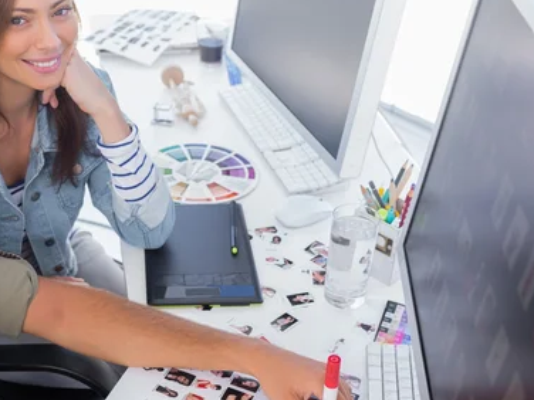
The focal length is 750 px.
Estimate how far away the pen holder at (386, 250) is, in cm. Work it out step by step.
Opposite edges: (389, 224), (381, 283)
Actual size ≈ 10.8 cm
Size in the image = √((389 - 381)² + (283 - 224)²) = 60 px
Depth = focal length · actual size / size in the image = 750 · 10.8 / 60 = 135.0 cm
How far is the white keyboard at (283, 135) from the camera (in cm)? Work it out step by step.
Opposite edges: (229, 86), (319, 191)
Actual size ≈ 32.3 cm
Size in the image = √((319 - 229)² + (191 - 86)²) = 138 px
Depth = focal length · actual size / size in the image = 750 · 32.3 / 138 = 175.5 cm
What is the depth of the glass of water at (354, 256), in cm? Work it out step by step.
Opposite edges: (357, 206), (340, 307)
Actual size ≈ 17.9 cm
Size in the image = √((357 - 340)² + (307 - 206)²) = 102 px
Depth = focal length · actual size / size in the image = 750 · 17.9 / 102 = 131.6 cm
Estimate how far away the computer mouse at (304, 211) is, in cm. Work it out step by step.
Opposite edges: (275, 212), (332, 212)
Actual size ≈ 11.8 cm
Size in the image = 332 - 275 = 57 px
Depth = focal length · actual size / size in the image = 750 · 11.8 / 57 = 155.3 cm
